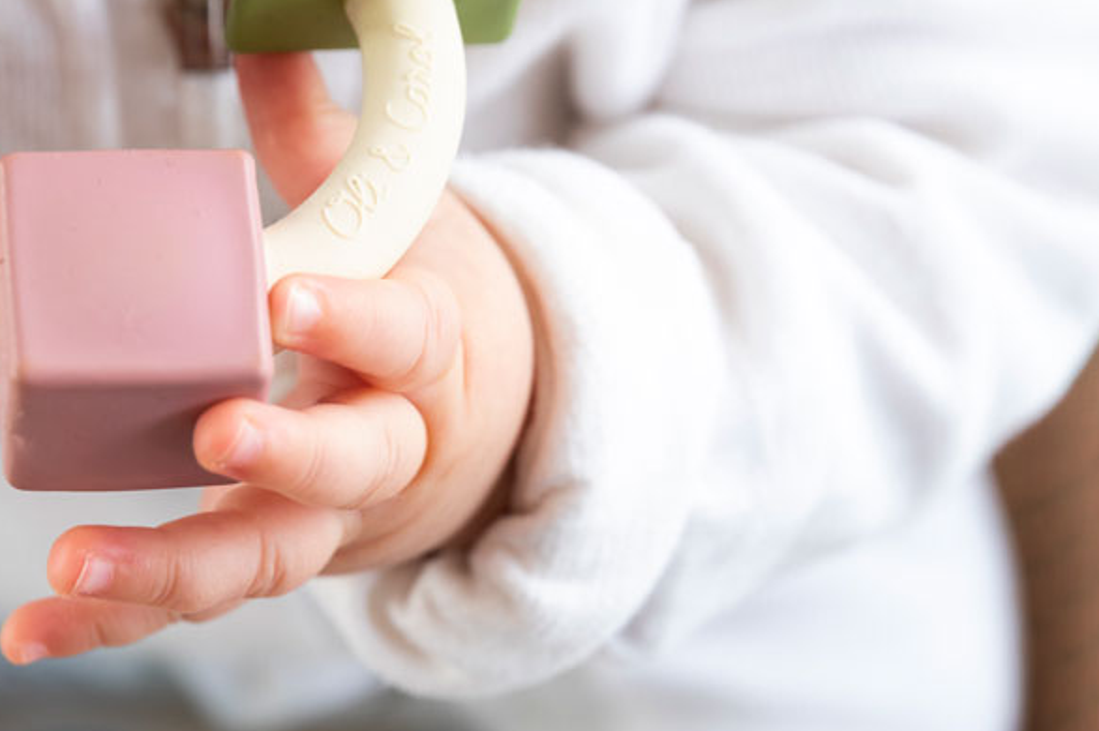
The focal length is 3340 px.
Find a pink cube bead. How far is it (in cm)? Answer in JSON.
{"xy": [120, 310], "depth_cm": 37.2}
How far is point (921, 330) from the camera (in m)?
0.517
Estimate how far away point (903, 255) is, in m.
0.512
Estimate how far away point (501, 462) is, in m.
0.466
